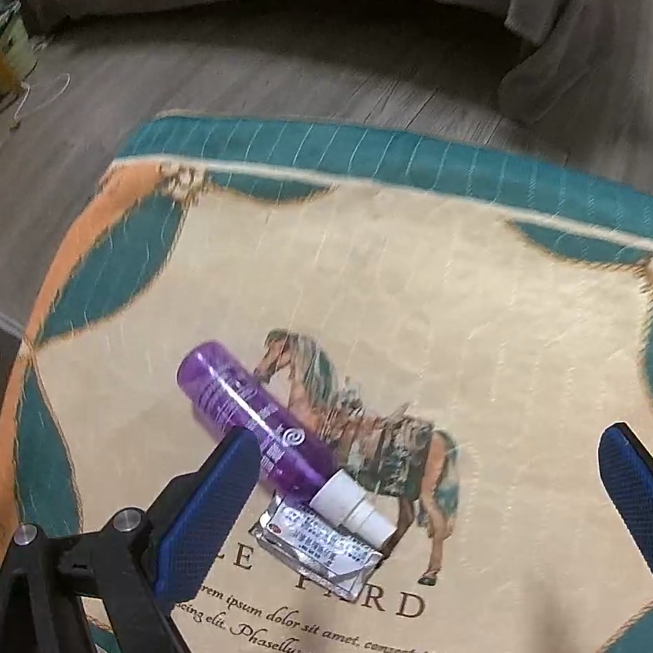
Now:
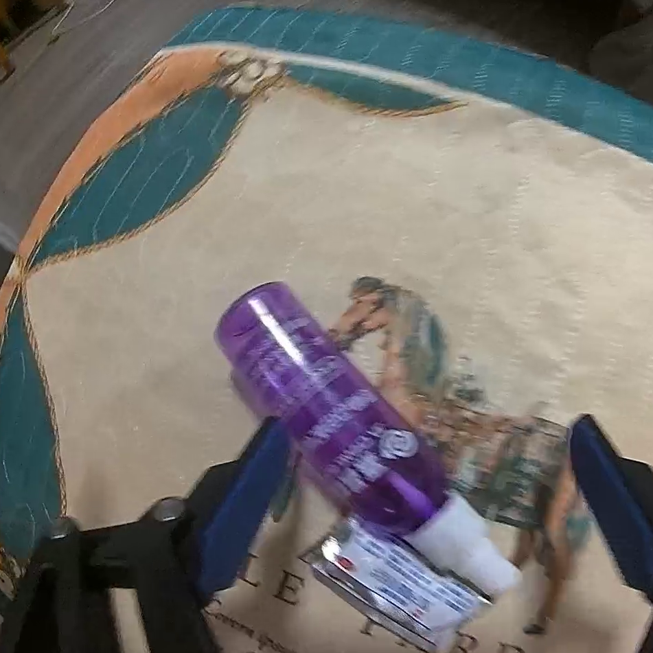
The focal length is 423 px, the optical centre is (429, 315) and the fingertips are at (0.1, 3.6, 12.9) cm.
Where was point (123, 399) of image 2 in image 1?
[121, 438]
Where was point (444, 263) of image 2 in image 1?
[329, 312]
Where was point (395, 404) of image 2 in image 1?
[300, 417]
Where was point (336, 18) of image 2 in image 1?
[245, 122]
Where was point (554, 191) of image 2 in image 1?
[409, 244]
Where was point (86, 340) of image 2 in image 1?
[88, 398]
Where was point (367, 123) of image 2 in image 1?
[271, 212]
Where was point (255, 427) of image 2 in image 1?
[214, 445]
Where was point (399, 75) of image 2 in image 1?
[291, 171]
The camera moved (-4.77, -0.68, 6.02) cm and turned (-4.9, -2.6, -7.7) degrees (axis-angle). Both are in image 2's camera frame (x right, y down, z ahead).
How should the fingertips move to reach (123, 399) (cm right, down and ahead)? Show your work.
Match in image 1: (121, 438)
Lens distortion: too large to triangulate
Depth by eye ≈ 13.9 cm
Right of the camera ≈ -12.6 cm
Down from the camera ≈ 3.5 cm
Offset = (right, down, depth) − fingertips = (-12.6, 3.5, 13.9) − (0.1, 3.6, 12.9) = (-12.7, -0.1, 1.0) cm
Between the fingers? no
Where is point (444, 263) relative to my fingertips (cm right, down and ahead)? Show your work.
Match in image 1: (329, 312)
Lens distortion: small
Without the rotation = (329, 312) rotated by (4.9, 2.6, 7.7) degrees = (352, 264)
Shift in x = 352 − 444 = -92 px
Pixels from centre = 352 − 429 = -77 px
Depth = (focal length × move right − pixels from centre × move ahead) / shift = (423 × (-4.77) − (-77) × 6.02) / (-92) = (-2017.71 − (-463.54)) / (-92) = -1554.17 / (-92) = 16.9 cm
Right of the camera = (x − centre x) × depth / focal length = (444 − 429) × 16.9 / 423 = 0.6 cm
Down from the camera = (y − centre y) × depth / focal length = (263 − 315) × 16.9 / 423 = -2.1 cm
Offset = (right, down, depth) − fingertips = (0.6, -2.1, 16.9) − (0.1, 3.6, 12.9) = (0.5, -5.7, 4.0) cm
Between the fingers? no
